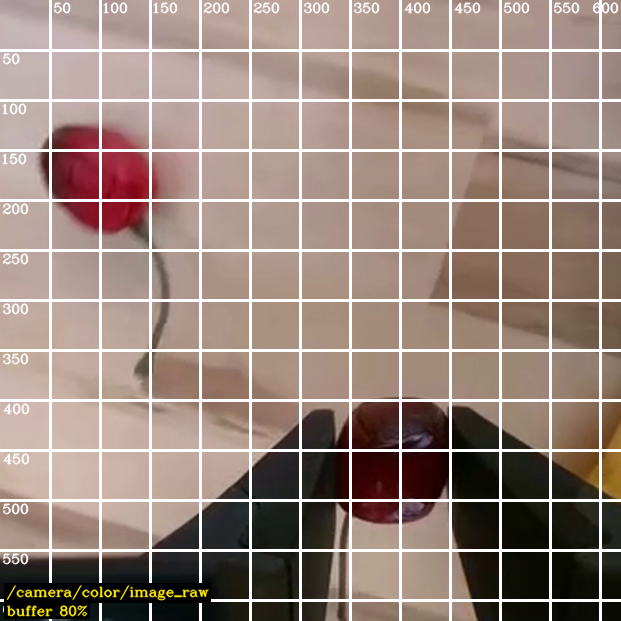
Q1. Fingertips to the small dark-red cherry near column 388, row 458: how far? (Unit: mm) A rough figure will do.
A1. 14 millimeters.

